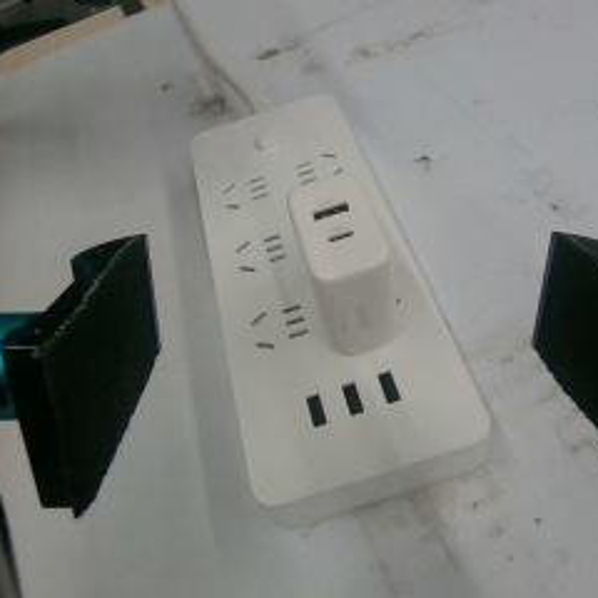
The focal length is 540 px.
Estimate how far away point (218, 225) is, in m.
0.265
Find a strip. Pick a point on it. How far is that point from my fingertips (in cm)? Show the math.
Where the fingertips would meet: pixel (346, 330), depth ≈ 11.2 cm
Strip: pixel (399, 424), depth ≈ 18.9 cm
Ahead = object depth − fingertip depth = 18.9 − 11.2 = 7.7 cm
Right of the fingertips ≈ 2.5 cm
Down from the fingertips ≈ 3.8 cm
Straight-line distance = √(ahead² + right² + down²) = √(7.7² + 2.5² + 3.8²) = 8.9 cm
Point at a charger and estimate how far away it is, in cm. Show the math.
Location: (342, 265)
Edges: (312, 275), (391, 251)
Size in the image = √((391 − 312)² + (275 − 251)²) = 83 px
Real size ≈ 2.7 cm
Depth = focal length × real size / size in the image = 540 × 2.7 / 83 = 17.6 cm
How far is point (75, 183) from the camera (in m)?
0.356
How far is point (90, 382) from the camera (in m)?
0.083
